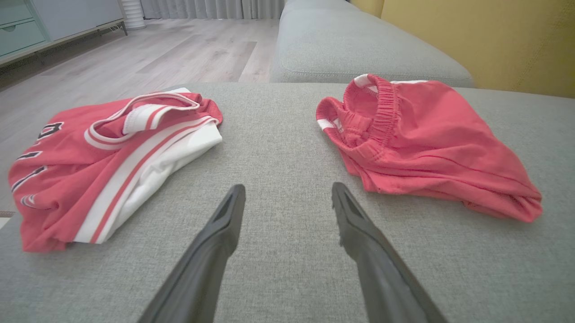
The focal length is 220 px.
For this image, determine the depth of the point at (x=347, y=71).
Around 558 millimeters
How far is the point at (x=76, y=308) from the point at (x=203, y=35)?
Around 2826 millimeters
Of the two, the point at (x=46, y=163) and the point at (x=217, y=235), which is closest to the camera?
The point at (x=217, y=235)
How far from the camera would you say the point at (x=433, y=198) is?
Around 187 millimeters
